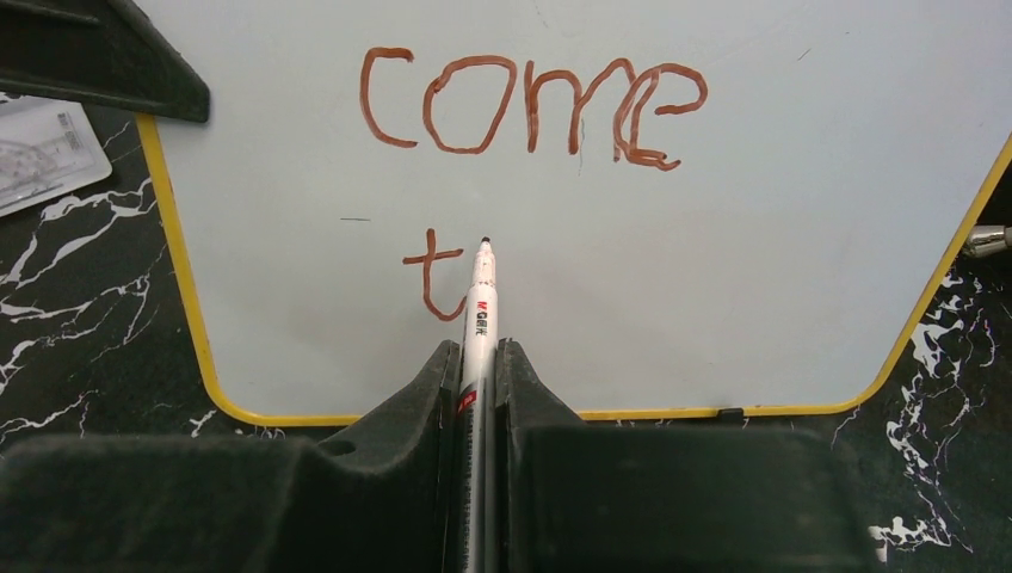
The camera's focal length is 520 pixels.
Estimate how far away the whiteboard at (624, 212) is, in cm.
21.8
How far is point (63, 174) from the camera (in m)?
0.305
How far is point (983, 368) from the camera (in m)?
0.346
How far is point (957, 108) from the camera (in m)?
0.203
